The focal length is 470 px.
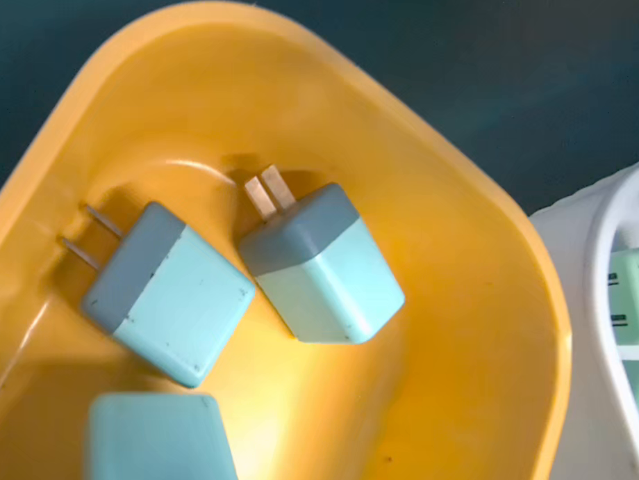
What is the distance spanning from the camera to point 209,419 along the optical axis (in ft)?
0.374

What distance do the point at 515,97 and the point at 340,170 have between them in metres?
0.139

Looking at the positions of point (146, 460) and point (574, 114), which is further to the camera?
point (574, 114)

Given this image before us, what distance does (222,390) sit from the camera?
164 millimetres

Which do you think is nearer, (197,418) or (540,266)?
(197,418)

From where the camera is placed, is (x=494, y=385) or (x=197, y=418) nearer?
(x=197, y=418)

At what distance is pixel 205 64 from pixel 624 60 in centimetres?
26.4

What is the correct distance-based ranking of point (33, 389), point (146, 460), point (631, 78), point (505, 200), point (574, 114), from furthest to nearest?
point (631, 78)
point (574, 114)
point (505, 200)
point (33, 389)
point (146, 460)

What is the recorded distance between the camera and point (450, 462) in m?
0.164

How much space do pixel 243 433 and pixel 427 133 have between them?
0.111 m

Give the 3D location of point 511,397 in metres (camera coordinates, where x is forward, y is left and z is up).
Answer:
(0.162, -0.054, -0.045)

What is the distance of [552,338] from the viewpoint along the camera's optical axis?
16.1 cm

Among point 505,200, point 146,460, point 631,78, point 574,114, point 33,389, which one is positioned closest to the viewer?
point 146,460

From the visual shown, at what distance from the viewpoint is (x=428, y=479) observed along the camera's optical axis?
6.49 inches

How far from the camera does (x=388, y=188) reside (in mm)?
164

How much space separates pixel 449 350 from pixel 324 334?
1.80 inches

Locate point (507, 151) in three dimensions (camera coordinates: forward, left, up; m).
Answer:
(0.258, -0.082, 0.038)

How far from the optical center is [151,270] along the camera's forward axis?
0.420 feet

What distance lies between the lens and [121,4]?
0.163m

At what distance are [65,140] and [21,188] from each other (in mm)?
14

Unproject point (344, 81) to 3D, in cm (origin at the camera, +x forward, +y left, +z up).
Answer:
(13.2, -0.5, 3.9)

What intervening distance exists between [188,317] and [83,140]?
0.056 m

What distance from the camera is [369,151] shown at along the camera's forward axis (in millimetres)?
153
